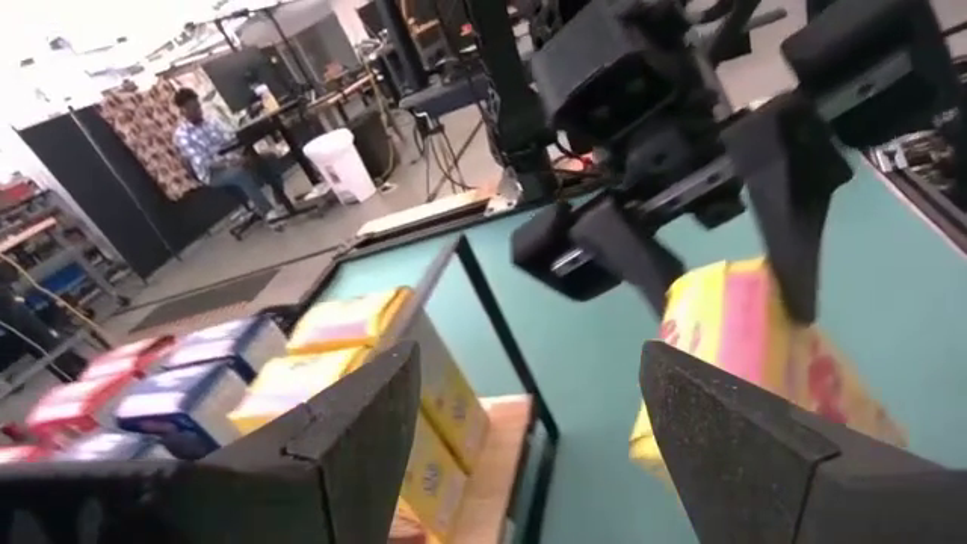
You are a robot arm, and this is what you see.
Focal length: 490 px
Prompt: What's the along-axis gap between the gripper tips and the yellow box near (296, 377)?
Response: About 11.5 centimetres.

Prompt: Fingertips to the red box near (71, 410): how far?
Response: The fingertips are 37.7 centimetres from the red box near (71, 410).

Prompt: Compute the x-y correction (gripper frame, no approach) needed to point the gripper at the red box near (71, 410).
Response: In gripper coordinates, pointing the fingers straight at the red box near (71, 410) calls for a shift of 29.7 centimetres left and 14.4 centimetres down.

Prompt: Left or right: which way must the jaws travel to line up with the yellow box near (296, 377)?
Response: For the yellow box near (296, 377), it's left.

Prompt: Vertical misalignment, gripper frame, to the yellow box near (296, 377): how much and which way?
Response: I'd say 7.4 centimetres down.

